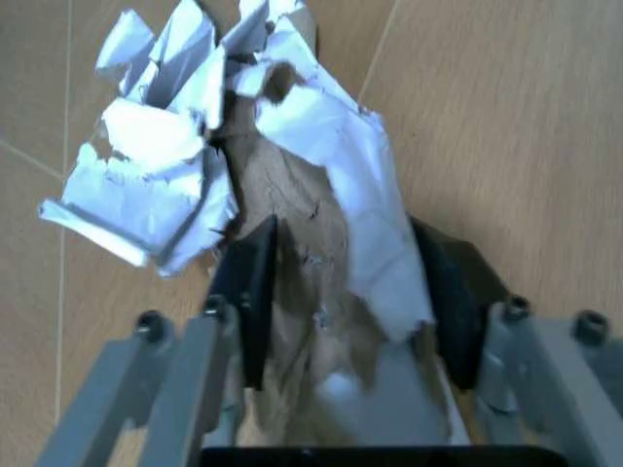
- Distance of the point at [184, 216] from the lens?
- 4.5 in.
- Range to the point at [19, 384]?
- 6.0 in.
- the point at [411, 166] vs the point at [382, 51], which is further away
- The point at [382, 51].
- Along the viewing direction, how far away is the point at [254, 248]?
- 4.3 in.
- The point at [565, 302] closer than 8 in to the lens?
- Yes.
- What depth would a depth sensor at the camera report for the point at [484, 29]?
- 6.9 in.
